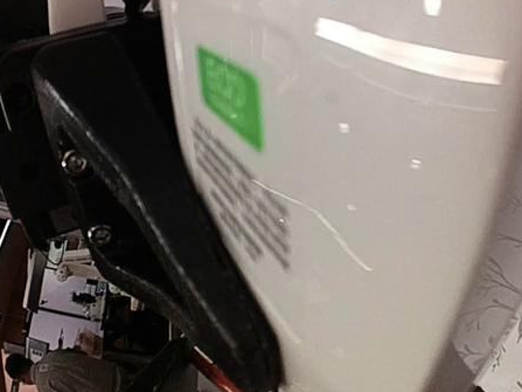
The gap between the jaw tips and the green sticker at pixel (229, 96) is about 3 in.
